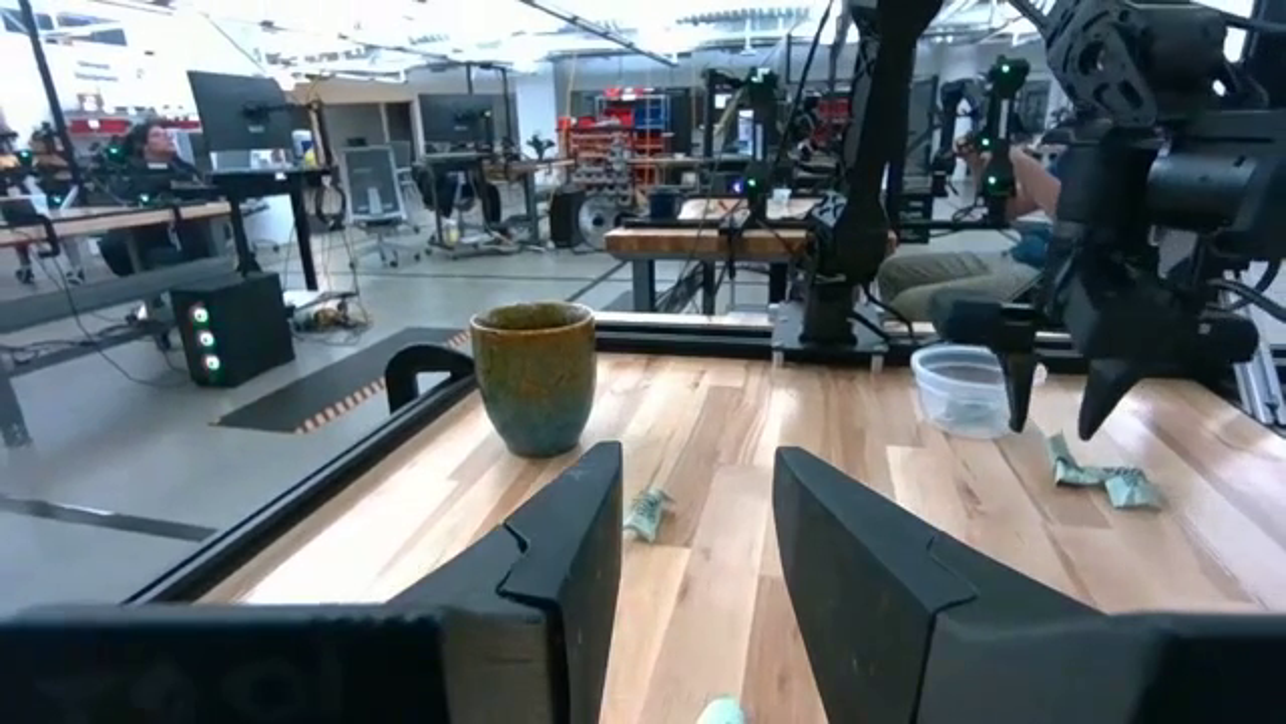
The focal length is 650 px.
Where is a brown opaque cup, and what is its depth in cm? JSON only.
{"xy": [533, 338], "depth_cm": 49.7}
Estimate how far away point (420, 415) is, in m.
0.619
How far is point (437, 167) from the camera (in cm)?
527.9
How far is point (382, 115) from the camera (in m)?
5.207
